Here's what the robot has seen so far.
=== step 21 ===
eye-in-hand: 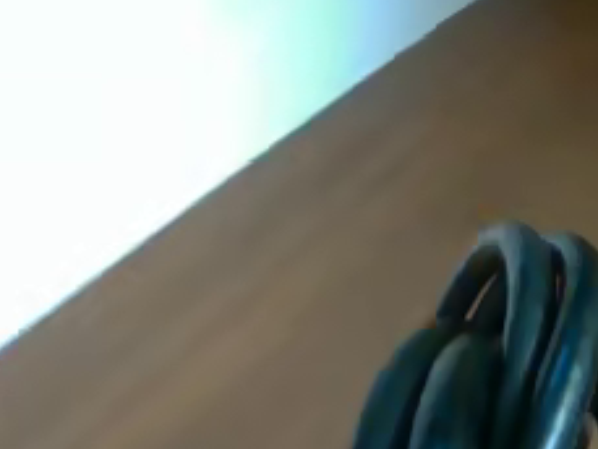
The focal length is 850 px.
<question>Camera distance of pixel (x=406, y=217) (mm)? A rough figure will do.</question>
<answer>619 mm.</answer>
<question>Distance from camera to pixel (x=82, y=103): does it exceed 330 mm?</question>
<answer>Yes.</answer>
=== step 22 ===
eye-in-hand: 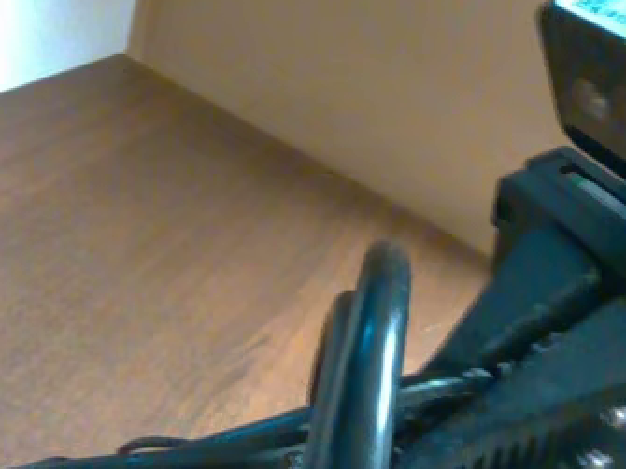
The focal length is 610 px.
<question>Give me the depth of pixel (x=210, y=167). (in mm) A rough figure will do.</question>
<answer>773 mm.</answer>
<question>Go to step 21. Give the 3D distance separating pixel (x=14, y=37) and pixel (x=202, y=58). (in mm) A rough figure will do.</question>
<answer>140 mm.</answer>
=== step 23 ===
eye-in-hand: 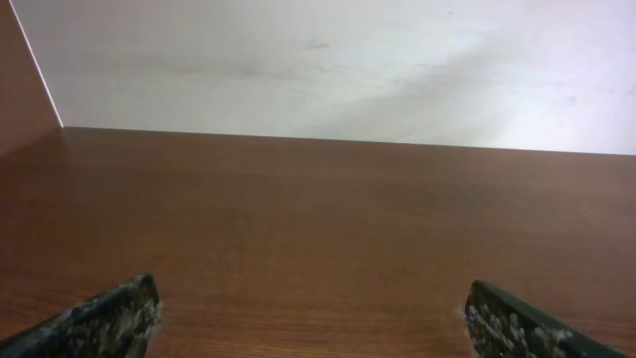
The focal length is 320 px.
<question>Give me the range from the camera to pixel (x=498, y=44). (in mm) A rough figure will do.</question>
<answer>529 mm.</answer>
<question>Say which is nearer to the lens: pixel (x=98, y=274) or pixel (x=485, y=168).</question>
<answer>Pixel (x=98, y=274).</answer>
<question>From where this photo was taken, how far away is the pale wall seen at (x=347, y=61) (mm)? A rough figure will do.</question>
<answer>562 mm.</answer>
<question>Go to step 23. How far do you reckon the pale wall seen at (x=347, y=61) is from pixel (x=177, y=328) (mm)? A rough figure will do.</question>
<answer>473 mm.</answer>
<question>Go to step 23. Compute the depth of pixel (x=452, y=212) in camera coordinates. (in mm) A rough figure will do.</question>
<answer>432 mm.</answer>
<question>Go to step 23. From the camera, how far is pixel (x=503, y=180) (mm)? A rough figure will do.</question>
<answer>511 mm.</answer>
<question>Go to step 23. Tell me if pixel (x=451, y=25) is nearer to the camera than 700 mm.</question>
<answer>Yes.</answer>
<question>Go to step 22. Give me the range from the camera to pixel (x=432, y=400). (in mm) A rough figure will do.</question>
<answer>134 mm.</answer>
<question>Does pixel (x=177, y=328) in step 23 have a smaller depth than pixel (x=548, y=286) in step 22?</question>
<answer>No.</answer>
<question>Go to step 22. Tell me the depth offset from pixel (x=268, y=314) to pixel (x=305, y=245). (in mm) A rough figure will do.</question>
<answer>116 mm.</answer>
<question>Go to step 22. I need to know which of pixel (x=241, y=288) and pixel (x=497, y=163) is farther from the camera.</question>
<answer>Pixel (x=497, y=163).</answer>
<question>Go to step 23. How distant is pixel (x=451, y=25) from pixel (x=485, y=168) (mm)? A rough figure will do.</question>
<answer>242 mm.</answer>
